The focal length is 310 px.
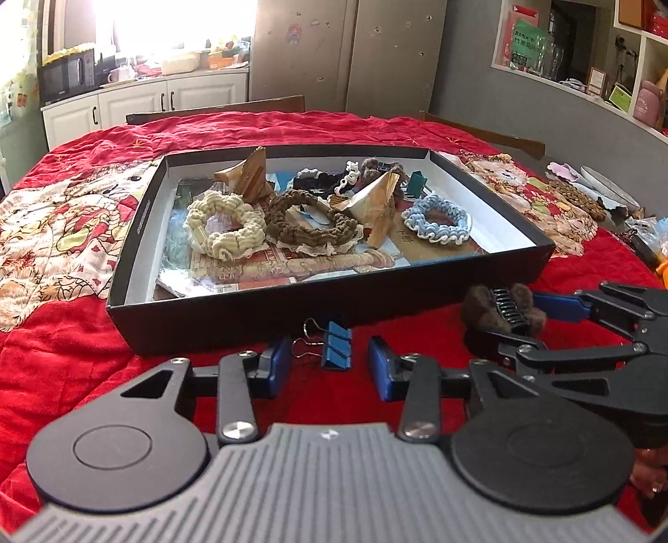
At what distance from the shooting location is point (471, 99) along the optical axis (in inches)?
48.38

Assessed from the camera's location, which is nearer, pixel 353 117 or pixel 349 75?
pixel 353 117

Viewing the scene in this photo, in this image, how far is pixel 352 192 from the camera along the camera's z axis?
0.282 m

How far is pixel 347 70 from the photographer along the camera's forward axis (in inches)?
49.19

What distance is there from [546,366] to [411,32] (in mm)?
1615

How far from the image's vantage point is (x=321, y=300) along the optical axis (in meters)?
0.162

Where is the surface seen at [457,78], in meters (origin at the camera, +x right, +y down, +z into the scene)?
(0.642, -0.945, 1.271)

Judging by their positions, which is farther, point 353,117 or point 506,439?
point 353,117

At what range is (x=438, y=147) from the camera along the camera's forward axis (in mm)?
507

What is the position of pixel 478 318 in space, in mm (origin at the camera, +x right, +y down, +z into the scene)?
(93, 33, 178)

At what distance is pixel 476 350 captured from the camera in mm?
172

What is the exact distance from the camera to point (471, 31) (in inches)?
42.55

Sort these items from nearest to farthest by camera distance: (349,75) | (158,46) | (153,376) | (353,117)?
(153,376)
(353,117)
(349,75)
(158,46)

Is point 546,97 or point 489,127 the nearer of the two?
point 546,97

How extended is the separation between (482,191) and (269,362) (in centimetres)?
28.9

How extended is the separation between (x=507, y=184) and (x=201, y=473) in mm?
511

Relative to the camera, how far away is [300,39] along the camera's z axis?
110.5cm

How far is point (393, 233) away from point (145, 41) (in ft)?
7.596

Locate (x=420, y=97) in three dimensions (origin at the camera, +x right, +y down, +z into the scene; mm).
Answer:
(465, -873, 1405)

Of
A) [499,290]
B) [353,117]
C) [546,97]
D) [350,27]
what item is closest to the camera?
[499,290]

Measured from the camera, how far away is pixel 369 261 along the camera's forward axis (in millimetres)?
229

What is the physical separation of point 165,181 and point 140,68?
1.840 metres

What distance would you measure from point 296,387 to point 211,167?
249mm
